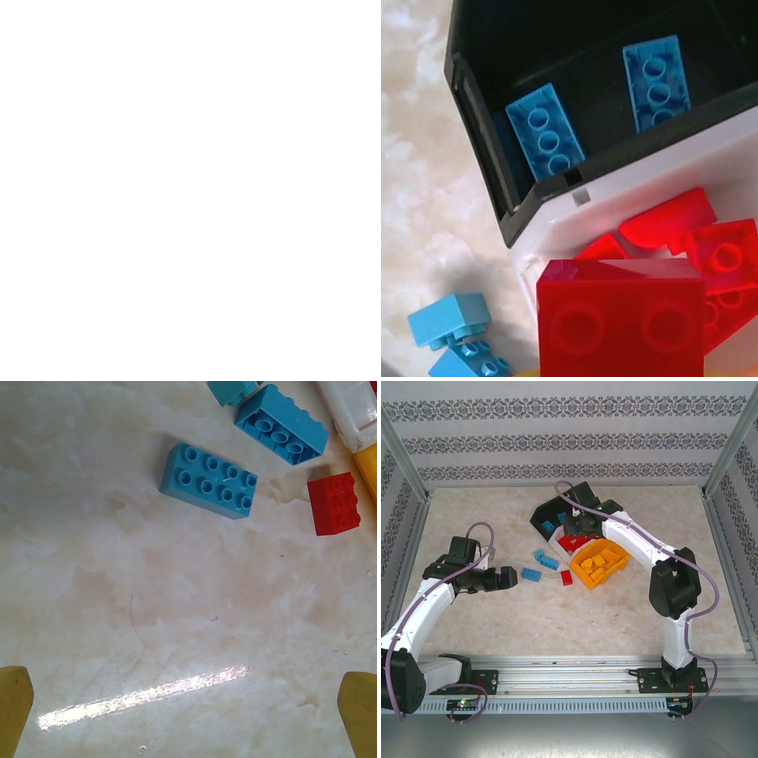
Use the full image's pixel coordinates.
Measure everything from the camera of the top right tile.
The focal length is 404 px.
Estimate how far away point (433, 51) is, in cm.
28.4
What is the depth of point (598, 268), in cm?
8.3
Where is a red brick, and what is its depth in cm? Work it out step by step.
Location: (620, 368)
Edges: (540, 370), (702, 370)
Span in the image = 702 - 540 = 162 px
True span: about 3.1 cm
Depth = focal length * true span / span in the image = 404 * 3.1 / 162 = 7.7 cm
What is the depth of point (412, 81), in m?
0.28
